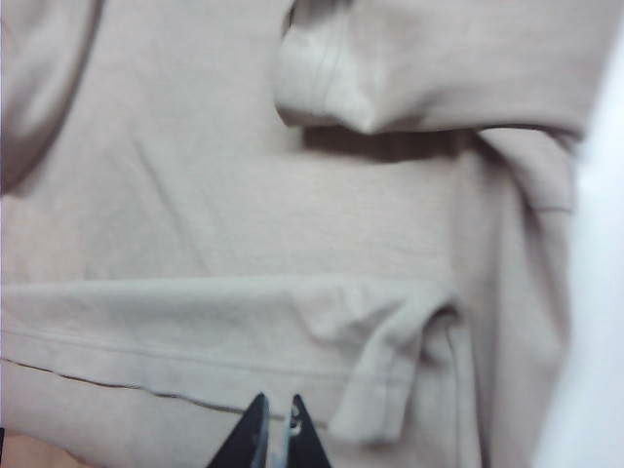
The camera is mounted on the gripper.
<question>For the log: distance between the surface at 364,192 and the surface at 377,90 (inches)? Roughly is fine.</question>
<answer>~2 in</answer>
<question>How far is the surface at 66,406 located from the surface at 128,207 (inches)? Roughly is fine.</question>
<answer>~5 in</answer>
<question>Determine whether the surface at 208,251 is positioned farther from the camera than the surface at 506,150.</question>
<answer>Yes</answer>
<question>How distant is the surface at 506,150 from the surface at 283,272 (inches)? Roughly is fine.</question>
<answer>~4 in</answer>
